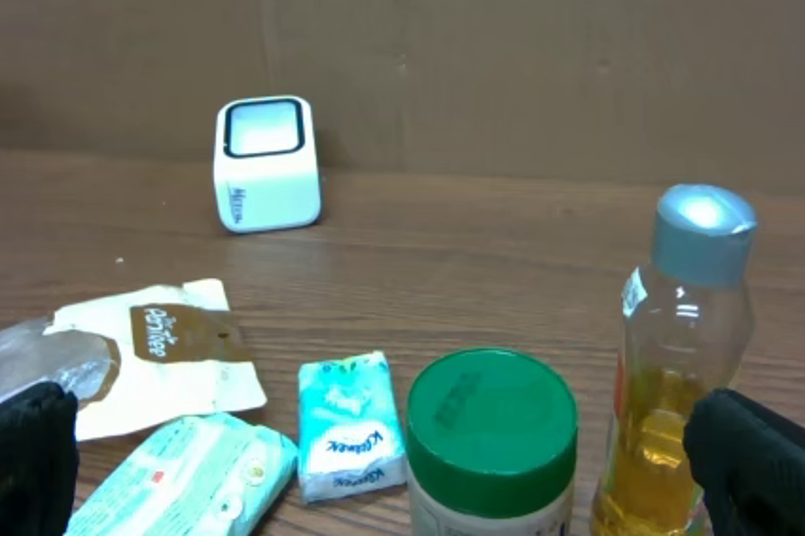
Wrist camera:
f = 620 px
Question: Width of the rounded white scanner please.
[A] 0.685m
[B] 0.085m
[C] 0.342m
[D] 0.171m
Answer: B

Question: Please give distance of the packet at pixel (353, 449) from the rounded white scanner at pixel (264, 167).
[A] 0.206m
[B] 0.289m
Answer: B

